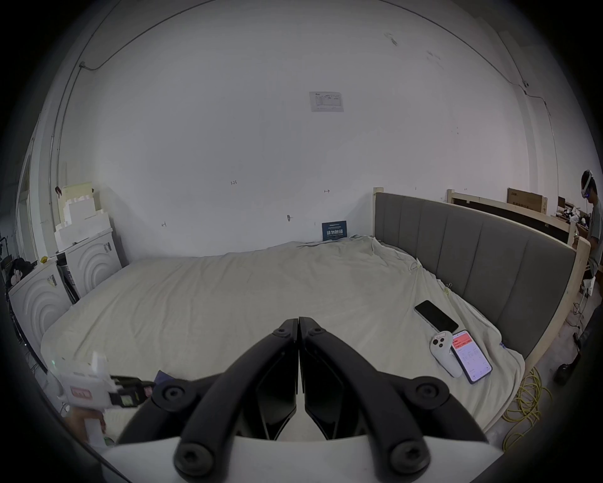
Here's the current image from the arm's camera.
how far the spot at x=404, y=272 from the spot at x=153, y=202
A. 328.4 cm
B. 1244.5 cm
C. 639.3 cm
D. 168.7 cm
D
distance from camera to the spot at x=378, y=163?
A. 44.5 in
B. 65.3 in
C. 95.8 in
A
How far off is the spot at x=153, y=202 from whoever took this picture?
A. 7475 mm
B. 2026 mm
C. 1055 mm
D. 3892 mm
C
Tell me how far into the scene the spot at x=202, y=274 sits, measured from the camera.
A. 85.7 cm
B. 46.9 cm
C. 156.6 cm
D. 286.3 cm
A
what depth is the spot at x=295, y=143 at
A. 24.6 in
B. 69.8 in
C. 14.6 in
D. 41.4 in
D
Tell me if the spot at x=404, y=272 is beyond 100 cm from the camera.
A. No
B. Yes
A
